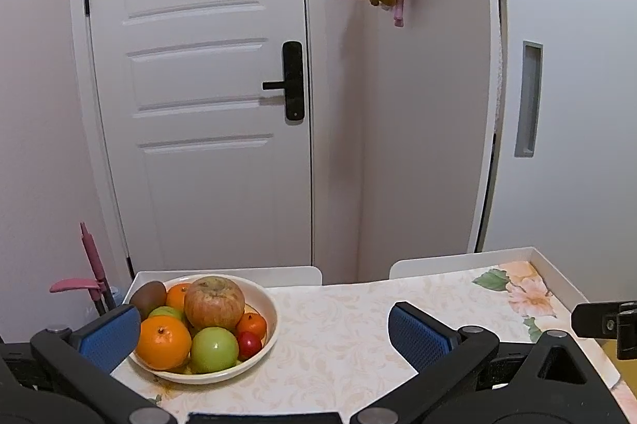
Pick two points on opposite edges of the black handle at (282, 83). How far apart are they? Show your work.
Actual size ≈ 14.4 cm
Opposite edges: (262, 84), (304, 82)
Apparent size = √((304 − 262)² + (84 − 82)²) = 42 px
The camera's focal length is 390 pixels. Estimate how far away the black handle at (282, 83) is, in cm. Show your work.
Distance from the camera = focal length × actual size ÷ apparent size = 390 × 14.4 ÷ 42 = 133.7 cm
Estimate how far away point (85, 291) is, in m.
1.274
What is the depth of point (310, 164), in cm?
140.2
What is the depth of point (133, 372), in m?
0.416
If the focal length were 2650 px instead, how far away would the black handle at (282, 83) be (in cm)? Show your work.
Distance from the camera = focal length × actual size ÷ apparent size = 2650 × 14.4 ÷ 42 = 908.6 cm
